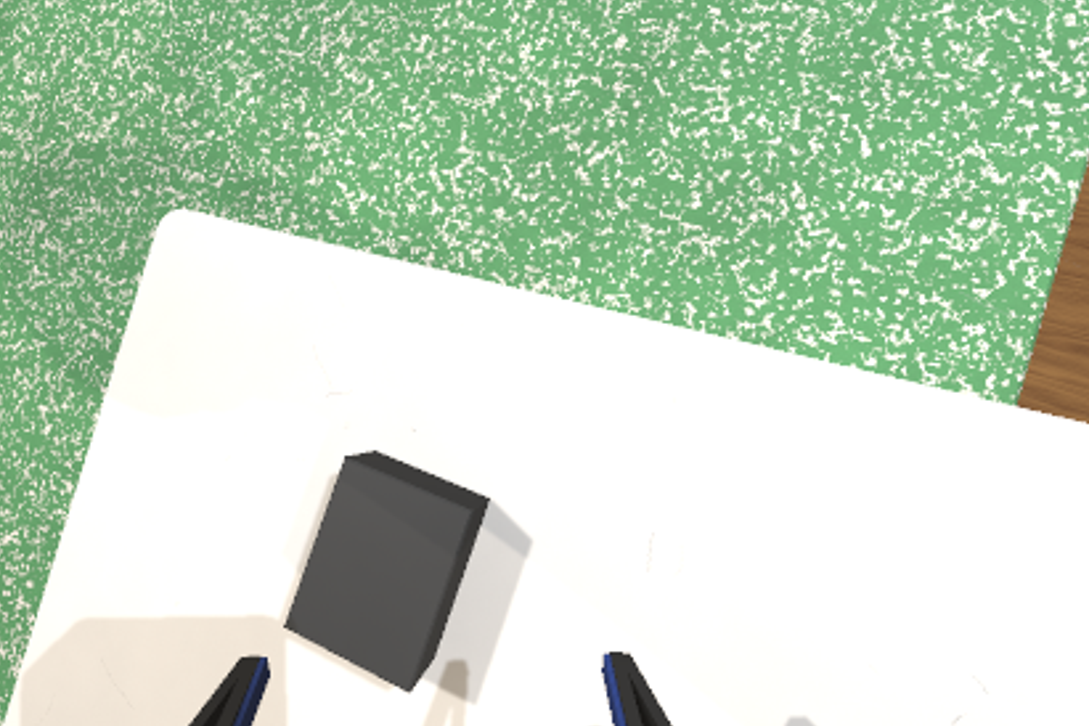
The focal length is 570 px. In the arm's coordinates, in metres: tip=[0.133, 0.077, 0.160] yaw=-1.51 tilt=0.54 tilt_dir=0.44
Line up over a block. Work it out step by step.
Block: at (388, 565)
Where the gripper would land: (515, 546)
Offset right in the image ≈ -0.035 m
Offset up in the image ≈ -0.001 m
Image right, in the arm's axes = (cos(yaw), sin(yaw)) = (cos(-1.51), sin(-1.51)) = (0.061, -0.998)
Image up, in the arm's axes = (-sin(yaw), cos(yaw)) = (0.998, 0.061)
Move = offset right × image right + offset up × image up = -0.035 × (0.061, -0.998) + (-0.001) × (0.998, 0.061) = (-0.003, 0.035) m
Target = tip + move = (0.133, 0.077) + (-0.003, 0.035) = (0.130, 0.112) m
Length of the move = √((-0.003)² + 0.035²) = 0.035 m
Lined up to begin with (within 0.02 m)? 0.035 ≥ 0.02, so no
